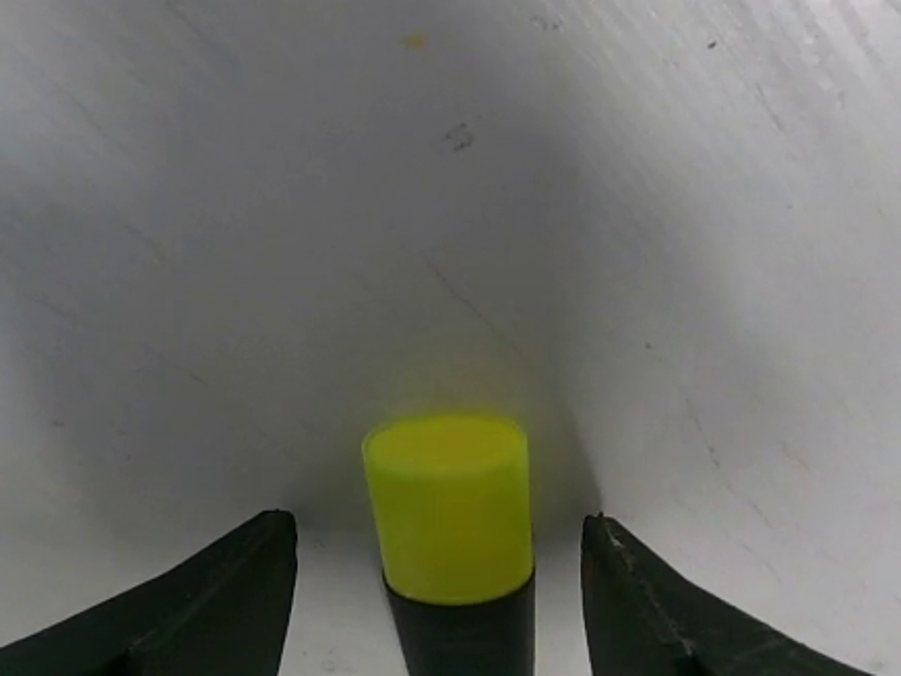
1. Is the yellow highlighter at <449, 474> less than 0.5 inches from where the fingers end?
no
